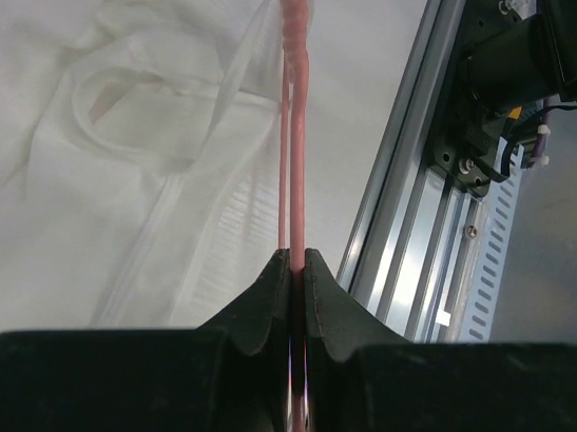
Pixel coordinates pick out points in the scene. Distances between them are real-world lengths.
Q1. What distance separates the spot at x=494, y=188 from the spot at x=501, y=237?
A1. 44 mm.

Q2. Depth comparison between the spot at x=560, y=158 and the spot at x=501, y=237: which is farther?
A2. The spot at x=560, y=158.

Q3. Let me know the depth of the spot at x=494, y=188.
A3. 355 mm.

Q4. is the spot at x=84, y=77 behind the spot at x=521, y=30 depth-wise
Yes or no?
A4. No.

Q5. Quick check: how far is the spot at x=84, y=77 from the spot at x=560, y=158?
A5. 442 mm.

